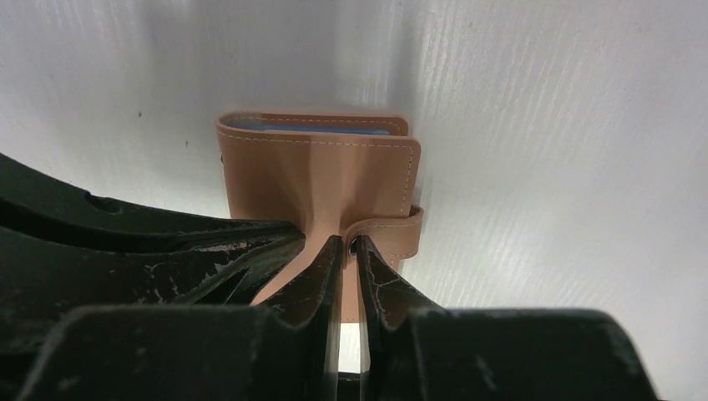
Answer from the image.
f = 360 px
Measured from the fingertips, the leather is 0.03 metres away.
